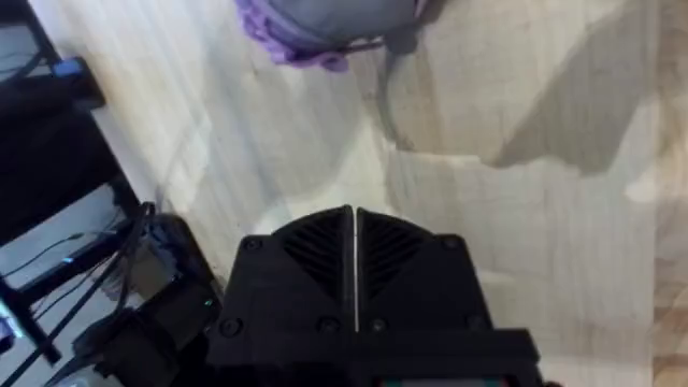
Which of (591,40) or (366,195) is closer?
(591,40)

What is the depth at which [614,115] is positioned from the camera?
0.17m

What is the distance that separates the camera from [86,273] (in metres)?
1.24

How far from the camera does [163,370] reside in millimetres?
370

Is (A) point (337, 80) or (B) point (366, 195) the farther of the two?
(B) point (366, 195)

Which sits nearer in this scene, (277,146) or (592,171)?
(592,171)

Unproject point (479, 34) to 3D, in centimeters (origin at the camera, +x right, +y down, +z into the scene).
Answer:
(6.0, -7.1, 18.1)

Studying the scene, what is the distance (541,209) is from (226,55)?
0.716 ft

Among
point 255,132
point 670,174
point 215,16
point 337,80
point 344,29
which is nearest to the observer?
point 344,29

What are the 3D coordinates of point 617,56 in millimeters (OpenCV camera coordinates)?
(109, -54, 159)

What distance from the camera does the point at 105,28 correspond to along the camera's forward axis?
0.32m

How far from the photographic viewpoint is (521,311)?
0.802 ft

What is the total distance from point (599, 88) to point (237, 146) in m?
0.24

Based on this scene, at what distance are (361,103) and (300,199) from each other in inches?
3.91

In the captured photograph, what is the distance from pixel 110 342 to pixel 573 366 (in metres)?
0.38

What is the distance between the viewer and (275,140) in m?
0.28

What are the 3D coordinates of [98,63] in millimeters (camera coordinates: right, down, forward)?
(-221, -110, 347)

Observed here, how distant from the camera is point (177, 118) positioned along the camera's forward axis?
32.7 centimetres

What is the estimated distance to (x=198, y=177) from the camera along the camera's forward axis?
1.156 ft

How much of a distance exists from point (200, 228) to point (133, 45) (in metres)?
0.17

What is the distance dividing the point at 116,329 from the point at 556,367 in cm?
37.3

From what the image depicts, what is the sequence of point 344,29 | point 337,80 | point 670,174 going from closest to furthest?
point 344,29, point 670,174, point 337,80

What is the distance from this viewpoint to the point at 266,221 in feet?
1.10
